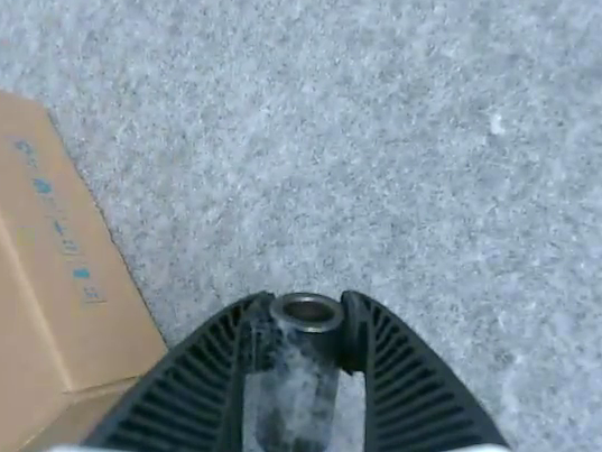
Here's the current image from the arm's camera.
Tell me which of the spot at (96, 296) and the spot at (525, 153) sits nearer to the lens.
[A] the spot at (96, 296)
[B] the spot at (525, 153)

[B]

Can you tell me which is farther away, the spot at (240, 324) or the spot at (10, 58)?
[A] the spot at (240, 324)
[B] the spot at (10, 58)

[B]

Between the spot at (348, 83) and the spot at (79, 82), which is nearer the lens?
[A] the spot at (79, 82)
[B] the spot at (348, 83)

[B]

